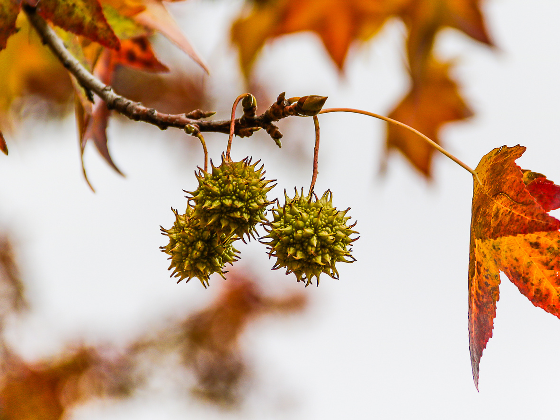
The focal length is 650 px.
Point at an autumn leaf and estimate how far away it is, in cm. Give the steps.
Location: (518, 248)
Endpoints: (476, 385), (509, 148)
Apparent size = sqrt((509 - 476)^2 + (385 - 148)^2) = 239 px
Actual size ≈ 8.2 cm
Depth = focal length * actual size / apparent size = 650 * 8.2 / 239 = 22.3 cm
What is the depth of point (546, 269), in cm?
21.9
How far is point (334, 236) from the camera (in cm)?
23.5
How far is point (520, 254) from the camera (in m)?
0.224
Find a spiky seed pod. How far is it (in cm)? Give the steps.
Location: (309, 236)
Endpoints: (284, 191), (338, 277)
Apparent size = sqrt((338 - 284)^2 + (277 - 191)^2) = 102 px
Actual size ≈ 3.6 cm
Depth = focal length * actual size / apparent size = 650 * 3.6 / 102 = 22.9 cm
